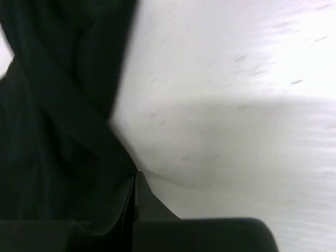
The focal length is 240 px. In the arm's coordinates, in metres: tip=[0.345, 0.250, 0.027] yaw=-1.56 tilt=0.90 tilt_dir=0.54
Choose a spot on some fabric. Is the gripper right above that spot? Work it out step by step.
Fabric: at (41, 133)
Going straight down, the gripper lands at: (140, 175)
Offset right in the picture ~ -0.081 m
Offset up in the picture ~ 0.027 m
Picture right, in the arm's axes = (cos(yaw), sin(yaw)) = (cos(-1.56), sin(-1.56)) = (0.011, -1.000)
Picture up, in the arm's axes = (-sin(yaw), cos(yaw)) = (1.000, 0.011)
Move = offset right * picture right + offset up * picture up = -0.081 * (0.011, -1.000) + 0.027 * (1.000, 0.011) = (0.026, 0.081) m
Goal = tip + move = (0.345, 0.250) + (0.026, 0.081) = (0.371, 0.331) m
Length of the move = sqrt(0.026**2 + 0.081**2) = 0.085 m
Lined up (within 0.02 m)? 0.085 >= 0.02, so no
